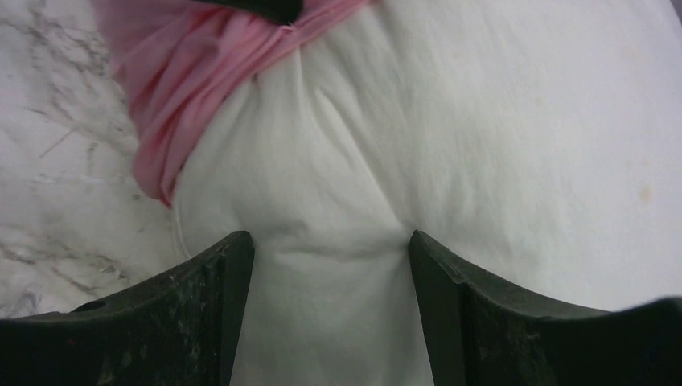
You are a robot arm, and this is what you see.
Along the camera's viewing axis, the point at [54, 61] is 0.258 m out.
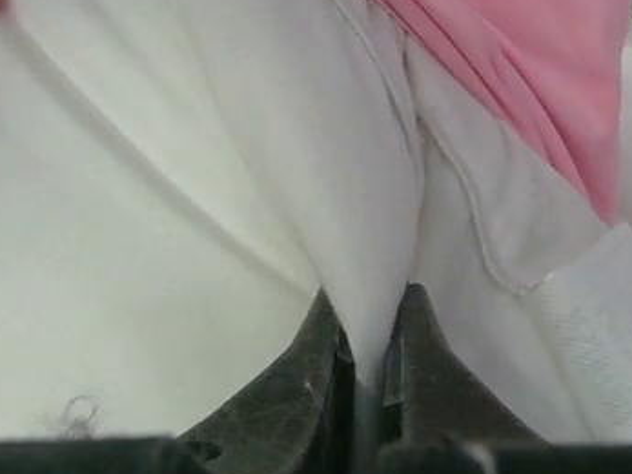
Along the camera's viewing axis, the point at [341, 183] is 0.148 m out.
